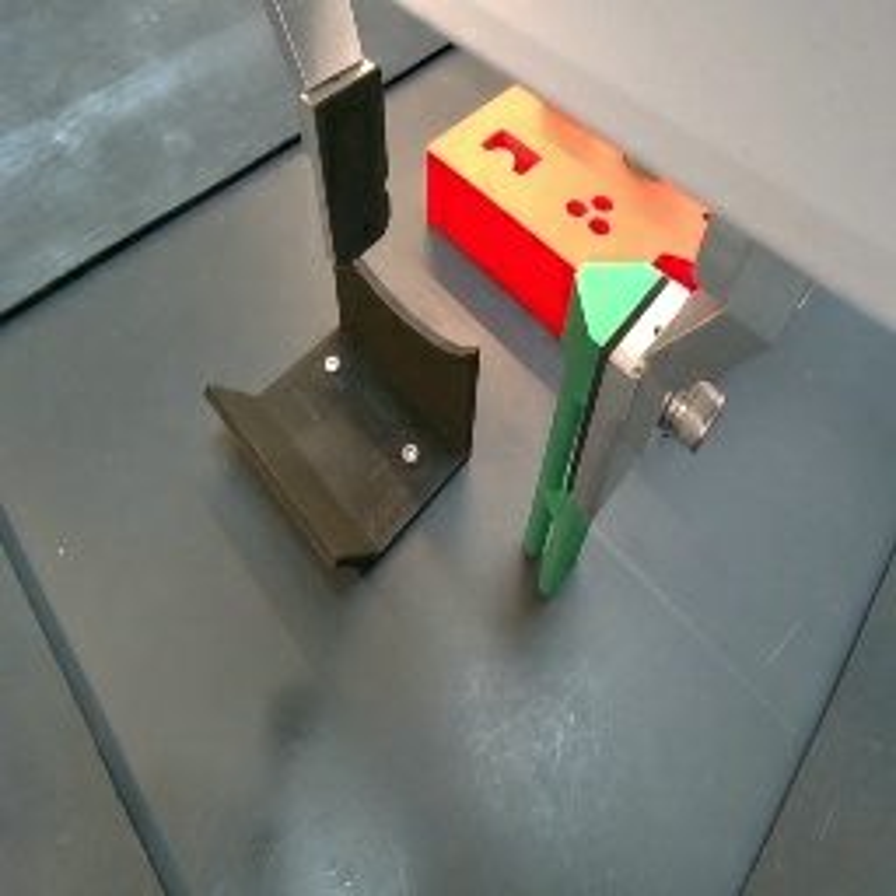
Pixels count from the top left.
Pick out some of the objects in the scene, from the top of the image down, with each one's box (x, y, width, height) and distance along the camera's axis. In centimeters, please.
red orange block: [427, 88, 280, 248]; 38.1 cm
black plastic holder: [206, 262, 274, 308]; 34.4 cm

